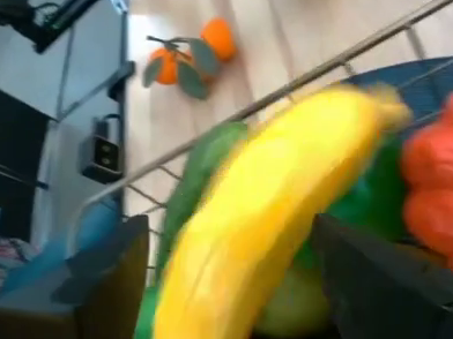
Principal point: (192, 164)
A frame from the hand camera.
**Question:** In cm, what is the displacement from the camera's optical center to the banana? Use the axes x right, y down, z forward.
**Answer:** (3.2, 0.0, 11.2)

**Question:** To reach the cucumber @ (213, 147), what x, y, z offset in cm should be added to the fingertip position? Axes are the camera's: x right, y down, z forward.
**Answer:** (-0.1, -2.6, 6.4)

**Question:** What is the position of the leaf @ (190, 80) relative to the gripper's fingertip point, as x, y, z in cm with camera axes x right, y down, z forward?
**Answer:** (-1.4, -10.8, 28.6)

